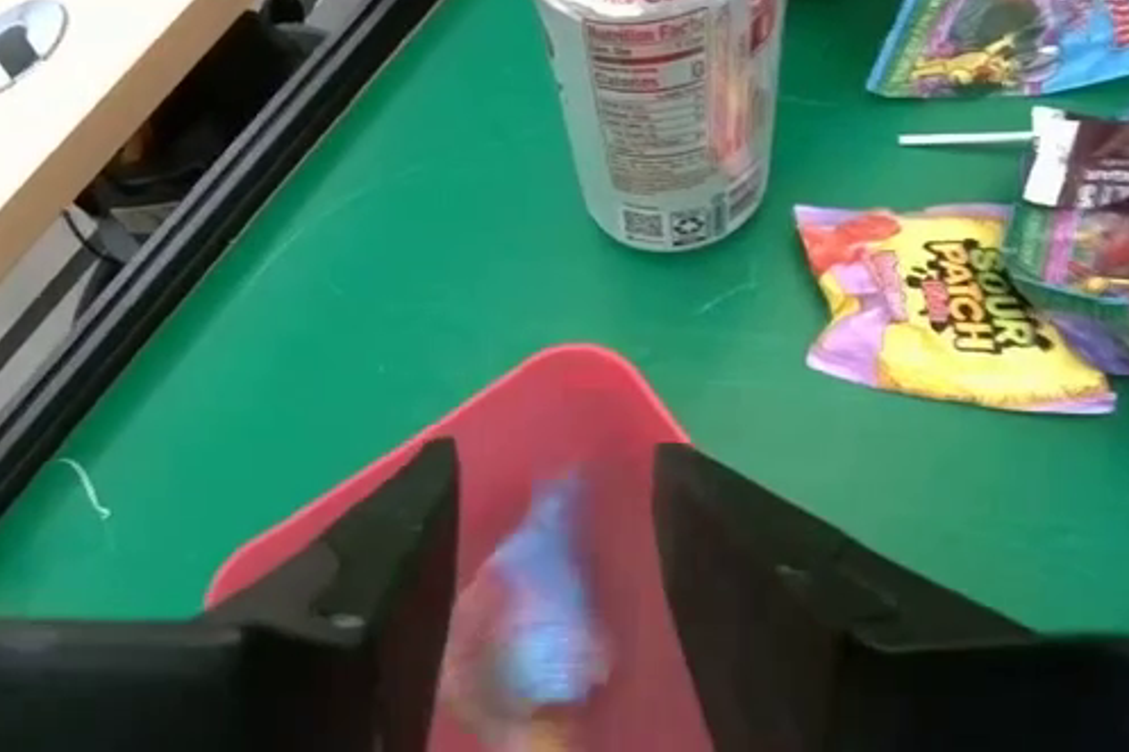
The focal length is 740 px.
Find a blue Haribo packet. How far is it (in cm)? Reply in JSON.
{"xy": [1041, 12], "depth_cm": 25.3}
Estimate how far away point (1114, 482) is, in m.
0.198
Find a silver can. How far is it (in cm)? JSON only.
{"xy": [664, 3], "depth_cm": 17.2}
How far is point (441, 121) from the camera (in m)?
0.330
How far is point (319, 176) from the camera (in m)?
0.337
